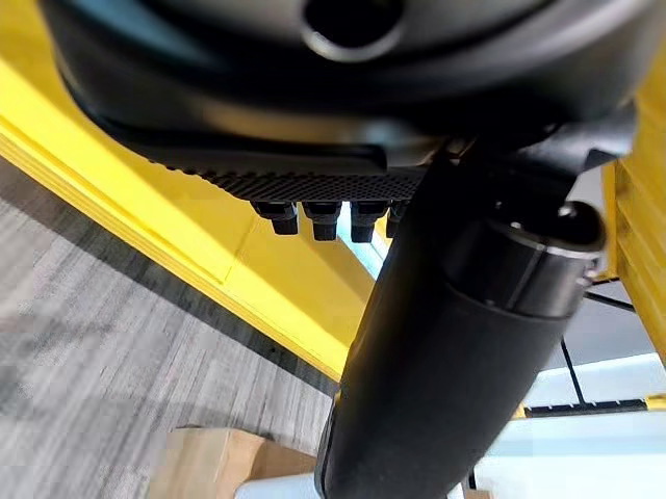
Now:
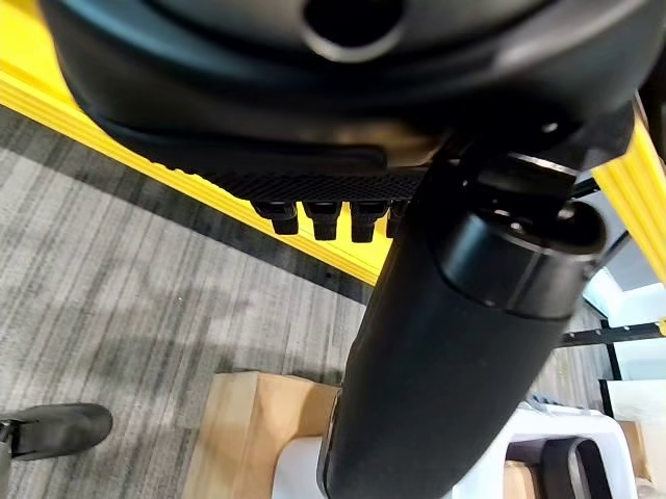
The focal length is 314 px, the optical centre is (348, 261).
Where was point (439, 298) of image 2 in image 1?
on the gripper
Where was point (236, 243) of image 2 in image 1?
[207, 319]
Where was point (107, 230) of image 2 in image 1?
[114, 299]
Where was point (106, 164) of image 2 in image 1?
[123, 246]
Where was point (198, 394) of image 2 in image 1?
[159, 446]
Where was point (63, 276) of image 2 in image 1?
[74, 335]
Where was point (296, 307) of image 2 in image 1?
[243, 374]
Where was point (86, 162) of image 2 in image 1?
[108, 243]
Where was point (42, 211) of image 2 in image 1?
[67, 279]
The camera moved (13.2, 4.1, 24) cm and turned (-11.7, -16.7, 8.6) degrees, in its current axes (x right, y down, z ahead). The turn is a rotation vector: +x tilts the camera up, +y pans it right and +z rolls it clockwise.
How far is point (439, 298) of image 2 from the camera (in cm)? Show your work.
Match in image 1: it moves with the camera, so can't triangulate
Estimated depth ≈ 6.9 cm
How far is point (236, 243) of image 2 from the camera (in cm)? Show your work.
Match in image 1: (207, 319)
Lens distortion: small
With the camera's turn undone = (207, 319) rotated by (11.7, 16.7, -8.6) degrees = (313, 264)
Parallax in x = 313 − 236 = 77 px
Pixels from centre = 313 − 348 = -35 px
Depth = (focal length × move right − pixels from centre × move ahead) / parallax = (314 × 13.2 − (-35) × 24) / 77 = (4144.8 − (-840)) / 77 = 4984.8 / 77 = 64.7 cm
